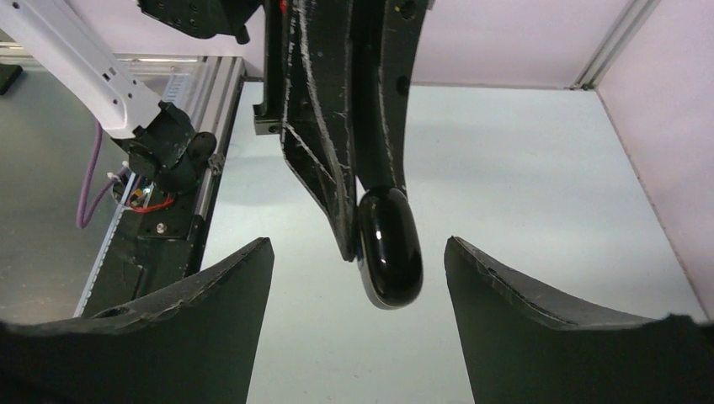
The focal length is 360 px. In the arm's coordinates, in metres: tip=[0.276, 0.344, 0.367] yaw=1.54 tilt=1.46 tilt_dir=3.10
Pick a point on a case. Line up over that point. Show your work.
Case: pixel (389, 252)
Going straight down, the gripper lands at: (358, 245)
Error right in the image ≈ 0.011 m
Error up in the image ≈ -0.006 m
Image right, in the arm's axes = (cos(yaw), sin(yaw)) = (cos(1.54), sin(1.54)) = (0.031, 1.000)
Image up, in the arm's axes = (-sin(yaw), cos(yaw)) = (-1.000, 0.031)
Move = error right · image right + error up · image up = 0.011 · (0.031, 1.000) + (-0.006) · (-1.000, 0.031) = (0.006, 0.011) m
Target = tip + move = (0.276, 0.344) + (0.006, 0.011) = (0.282, 0.355) m
Length of the move = √(0.006² + 0.011²) = 0.013 m
Lined up already (within 0.02 m)? 0.013 < 0.02, so yes
